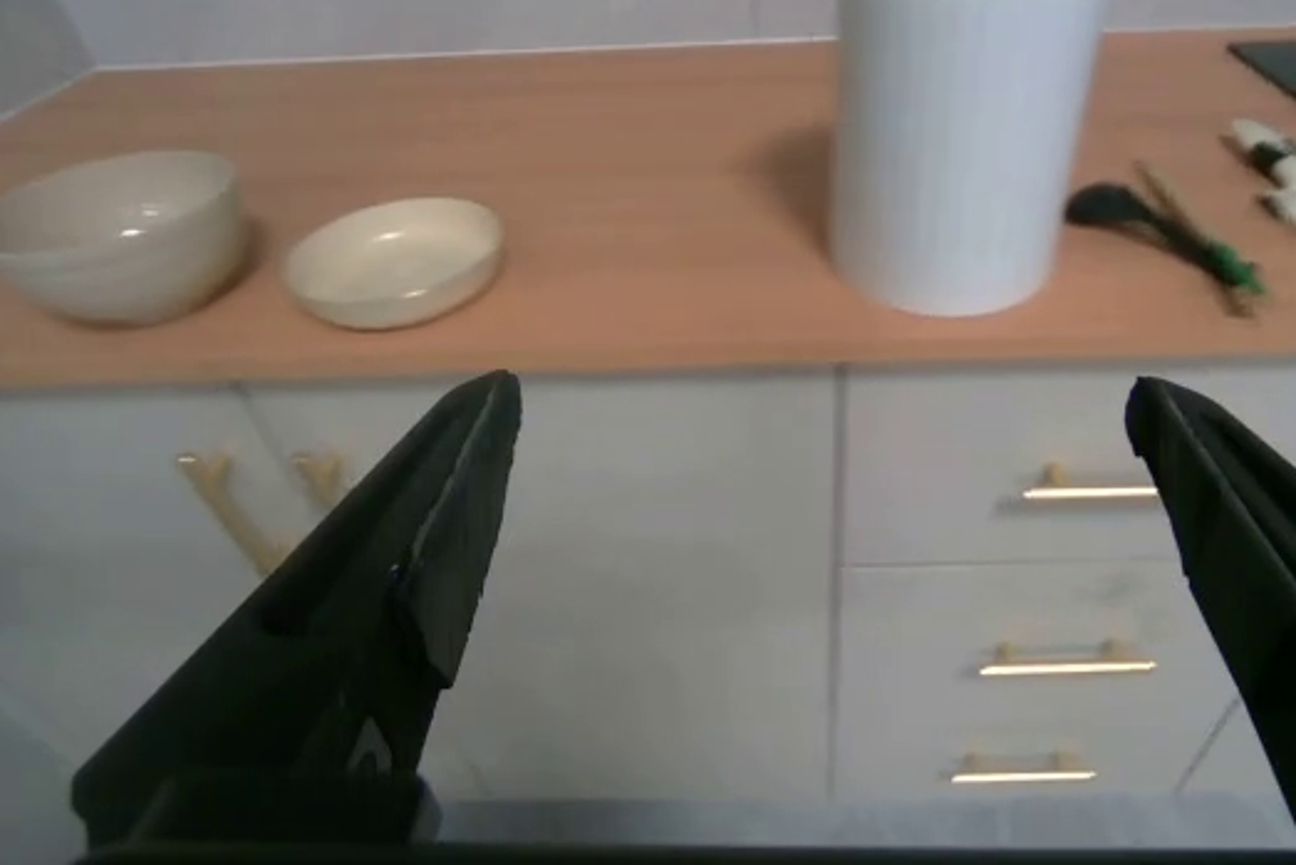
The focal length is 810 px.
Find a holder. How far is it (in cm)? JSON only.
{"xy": [962, 135], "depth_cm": 41.9}
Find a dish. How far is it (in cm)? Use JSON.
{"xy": [397, 256], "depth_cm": 57.3}
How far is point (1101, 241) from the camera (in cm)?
55.6
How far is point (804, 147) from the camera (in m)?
0.695
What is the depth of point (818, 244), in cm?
56.6
